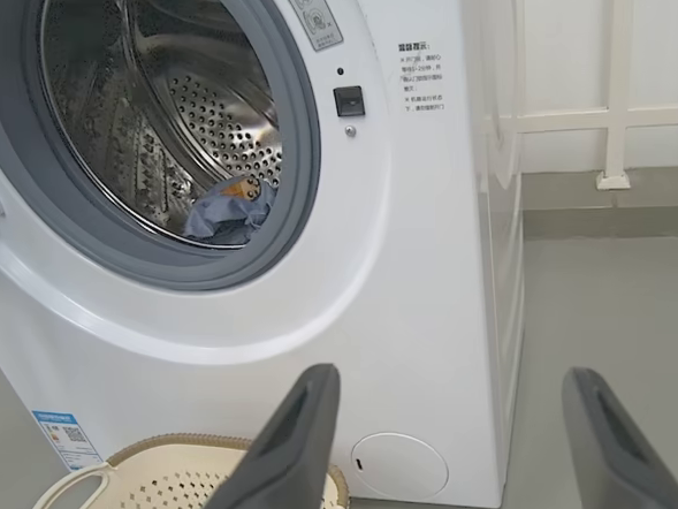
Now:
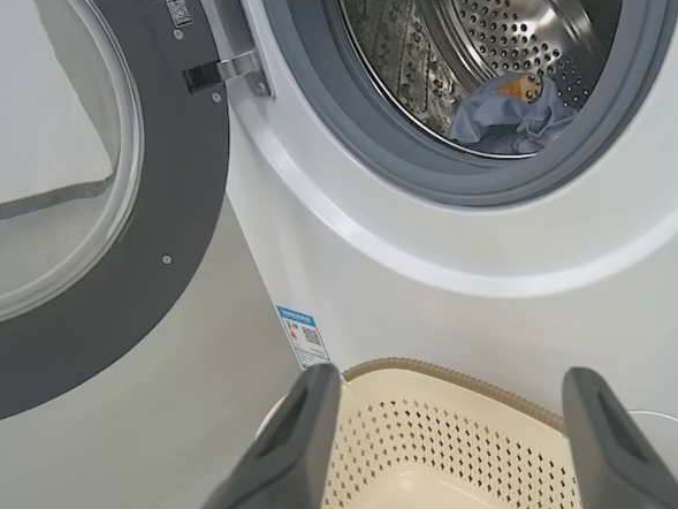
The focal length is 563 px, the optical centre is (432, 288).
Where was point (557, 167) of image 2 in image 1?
[264, 253]
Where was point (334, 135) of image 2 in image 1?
[69, 243]
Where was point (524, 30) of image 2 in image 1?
[249, 138]
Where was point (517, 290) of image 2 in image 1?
[254, 355]
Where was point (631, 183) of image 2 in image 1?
[319, 259]
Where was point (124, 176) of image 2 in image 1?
out of view
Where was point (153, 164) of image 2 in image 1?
out of view
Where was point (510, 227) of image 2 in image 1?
[239, 304]
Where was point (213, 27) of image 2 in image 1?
out of view
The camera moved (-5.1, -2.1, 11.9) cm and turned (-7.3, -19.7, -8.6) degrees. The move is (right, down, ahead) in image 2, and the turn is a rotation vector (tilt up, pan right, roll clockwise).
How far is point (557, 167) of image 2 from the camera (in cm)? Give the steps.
Match in image 1: (264, 253)
Lens distortion: small
With the camera's turn undone = (264, 253) rotated by (7.3, 19.7, 8.6) degrees = (473, 172)
Disparity in x = 473 - 557 = -84 px
Pixels from centre = 473 - 432 = 41 px
Depth = (focal length * move right - pixels from centre * move ahead) / disparity = (563 * (-5.1) - 41 * 11.9) / (-84) = (-2871.3 - 487.9) / (-84) = -3359.2 / (-84) = 40.0 cm
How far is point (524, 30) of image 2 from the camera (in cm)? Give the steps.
Match in image 1: (249, 138)
Lens distortion: small
With the camera's turn undone = (249, 138) rotated by (7.3, 19.7, 8.6) degrees = (474, 55)
Disparity in x = 474 - 524 = -50 px
Pixels from centre = 474 - 432 = 42 px
Depth = (focal length * move right - pixels from centre * move ahead) / disparity = (563 * (-5.1) - 42 * 11.9) / (-50) = (-2871.3 - 499.8) / (-50) = -3371.1 / (-50) = 67.4 cm
